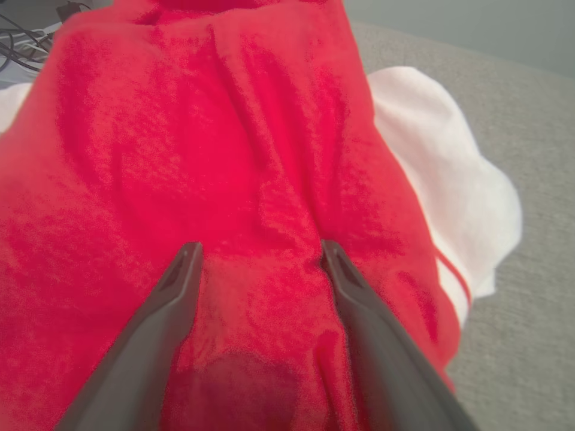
Query: depth from camera for the spot at (459, 77)
[centimeters]
Result: approximately 21.7 centimetres
Query: Does the camera see the spot at (549, 179) at a greater distance than the spot at (571, 345)? Yes or no?
Result: yes
Query: Quick check: how far is the spot at (571, 345) from the spot at (571, 312) in centimeters?
Result: approximately 1.4 centimetres
Query: From the camera, how far is the spot at (363, 31) in centimeters?
Result: approximately 24.8 centimetres
Query: Find the distance between the spot at (571, 312) and the camera. [centimeters]
Result: approximately 12.3 centimetres
Query: Is it the spot at (501, 408) or the spot at (563, 301) that's farther from the camera?
Result: the spot at (563, 301)
